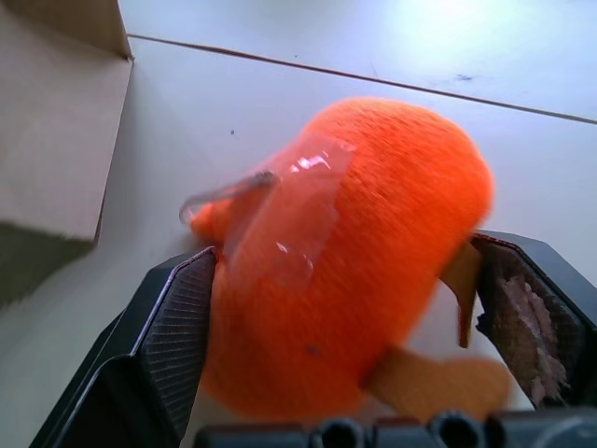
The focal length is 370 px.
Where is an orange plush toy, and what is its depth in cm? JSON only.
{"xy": [373, 244], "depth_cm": 8.0}
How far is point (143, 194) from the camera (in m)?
0.135
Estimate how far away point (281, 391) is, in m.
0.082
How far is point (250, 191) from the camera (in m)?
0.103
